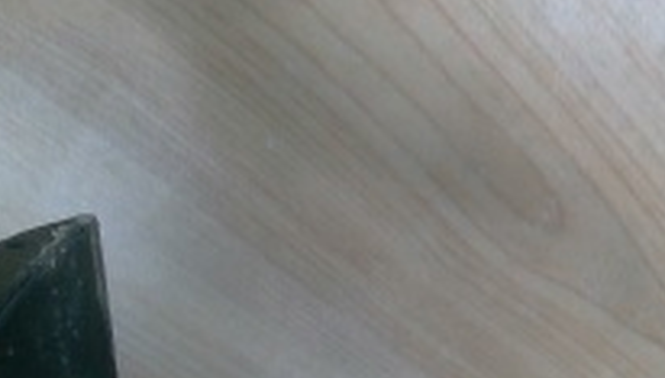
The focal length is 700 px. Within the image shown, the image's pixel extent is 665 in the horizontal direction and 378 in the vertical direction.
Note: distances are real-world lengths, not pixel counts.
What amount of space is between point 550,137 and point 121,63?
7.9cm

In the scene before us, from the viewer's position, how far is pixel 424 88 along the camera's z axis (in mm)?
128

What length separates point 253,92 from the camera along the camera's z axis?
127 millimetres

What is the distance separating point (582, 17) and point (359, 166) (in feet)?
0.158

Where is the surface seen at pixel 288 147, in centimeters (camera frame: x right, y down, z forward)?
(-0.8, -0.8, 13.2)

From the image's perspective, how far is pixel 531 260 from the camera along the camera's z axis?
0.464ft

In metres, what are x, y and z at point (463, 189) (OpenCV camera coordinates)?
(0.026, 0.000, 0.135)

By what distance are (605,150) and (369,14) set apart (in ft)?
0.172

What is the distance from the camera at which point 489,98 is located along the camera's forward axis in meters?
0.129

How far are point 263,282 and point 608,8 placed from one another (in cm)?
8.3

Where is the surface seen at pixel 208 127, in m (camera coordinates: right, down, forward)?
(-0.022, -0.011, 0.130)

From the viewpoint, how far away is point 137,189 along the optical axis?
0.134m

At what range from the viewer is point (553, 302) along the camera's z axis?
0.477ft

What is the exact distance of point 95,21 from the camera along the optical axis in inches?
4.83

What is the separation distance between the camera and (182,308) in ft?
0.473

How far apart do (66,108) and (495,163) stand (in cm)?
7.9

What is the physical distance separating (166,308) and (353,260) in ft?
0.129

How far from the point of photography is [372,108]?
0.423 ft
